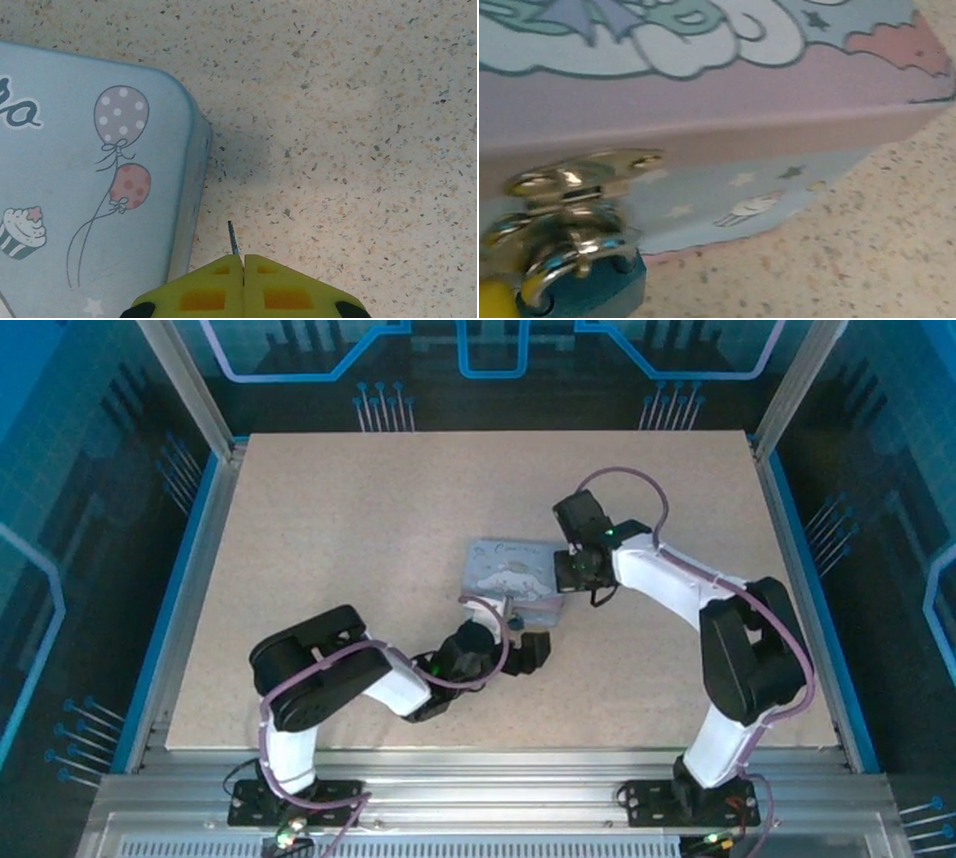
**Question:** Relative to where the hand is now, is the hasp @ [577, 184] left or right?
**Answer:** Left.

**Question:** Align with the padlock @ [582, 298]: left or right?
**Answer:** Left.

